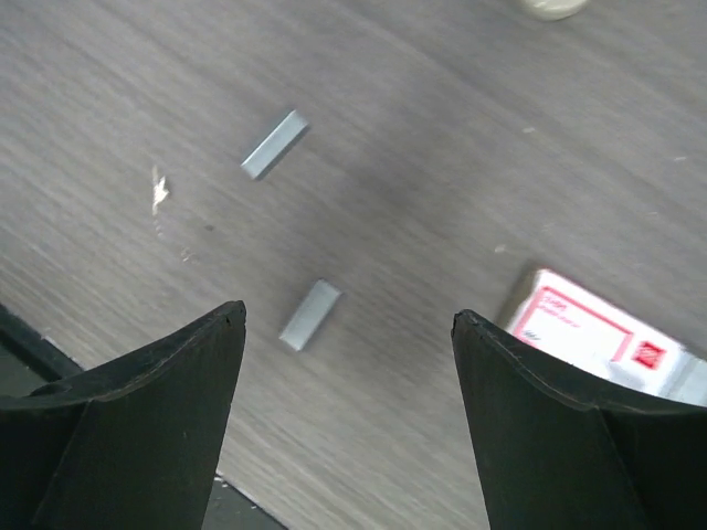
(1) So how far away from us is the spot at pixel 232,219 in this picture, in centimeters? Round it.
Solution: Roughly 21 cm from the viewpoint.
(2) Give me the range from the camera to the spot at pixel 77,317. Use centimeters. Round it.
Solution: Around 22 cm.
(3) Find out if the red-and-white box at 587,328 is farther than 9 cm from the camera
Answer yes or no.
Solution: yes
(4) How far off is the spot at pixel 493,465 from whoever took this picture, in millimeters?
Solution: Somewhere near 107 mm.
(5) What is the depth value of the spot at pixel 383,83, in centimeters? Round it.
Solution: 20 cm or so.
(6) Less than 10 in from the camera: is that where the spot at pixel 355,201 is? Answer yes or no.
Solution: yes
